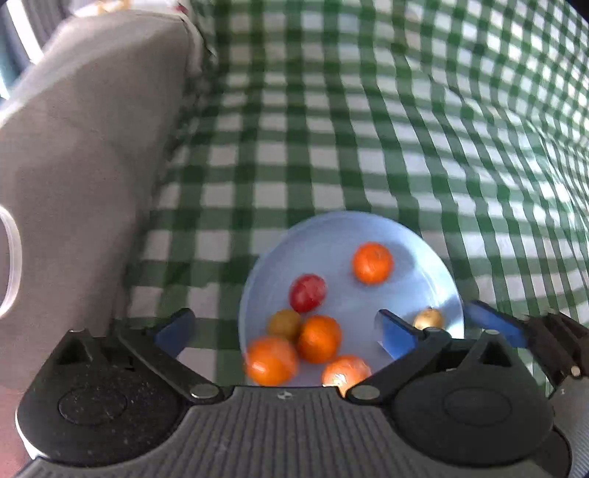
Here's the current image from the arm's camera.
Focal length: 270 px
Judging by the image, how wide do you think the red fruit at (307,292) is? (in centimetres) I'd put it at 2.9 cm.
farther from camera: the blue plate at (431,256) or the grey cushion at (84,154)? The farther one is the blue plate.
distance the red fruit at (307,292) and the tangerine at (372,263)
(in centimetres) That's roughly 6.3 cm.
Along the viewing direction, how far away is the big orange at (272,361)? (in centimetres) The camera is 16.6 cm from the big orange at (272,361).
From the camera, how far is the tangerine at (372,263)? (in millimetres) Around 226 mm.
